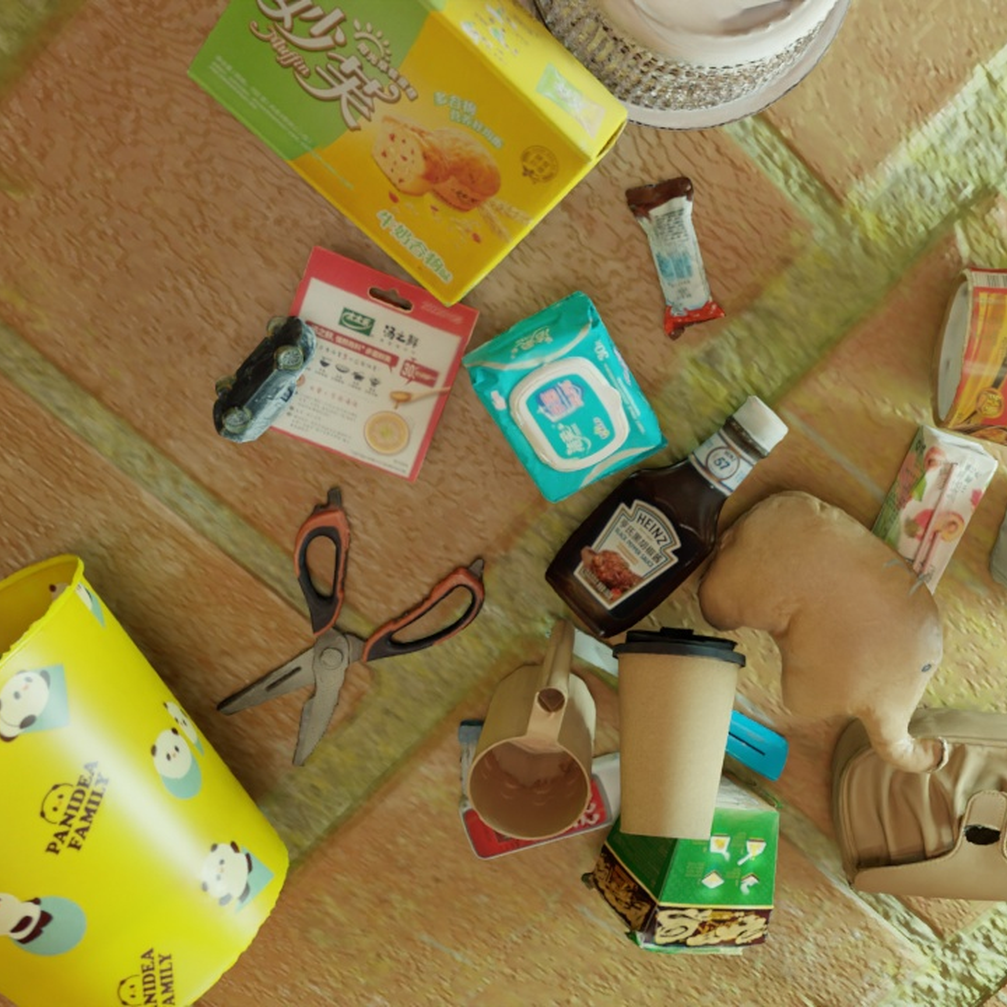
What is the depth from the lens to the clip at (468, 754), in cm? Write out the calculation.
Edge pixels: (481, 720), (464, 798)
True size across the view ≈ 6.0 cm
Apparent size = √((481 - 464)² + (798 - 720)²) = 80 px
Focal length ≈ 1280 px
Depth = focal length · true size / apparent size = 1280 · 6.0 / 80 = 96.0 cm
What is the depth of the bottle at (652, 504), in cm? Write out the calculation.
Edge pixels: (572, 614), (774, 412)
True size across the view ≈ 19.9 cm
Apparent size = √((774 - 572)² + (614 - 412)²) = 286 px
Depth = focal length · true size / apparent size = 1280 · 19.9 / 286 = 89.1 cm
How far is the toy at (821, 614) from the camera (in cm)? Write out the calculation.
Edge pixels: (733, 523), (944, 755)
True size across the view ≈ 21.8 cm
Apparent size = √((944 - 733)² + (755 - 523)²) = 314 px
Depth = focal length · true size / apparent size = 1280 · 21.8 / 314 = 88.9 cm
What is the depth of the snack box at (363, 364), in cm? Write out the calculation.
Edge pixels: (397, 278), (332, 451)
True size across the view ≈ 12.2 cm
Apparent size = √((397 - 332)² + (451 - 278)²) = 185 px
Depth = focal length · true size / apparent size = 1280 · 12.2 / 185 = 84.4 cm
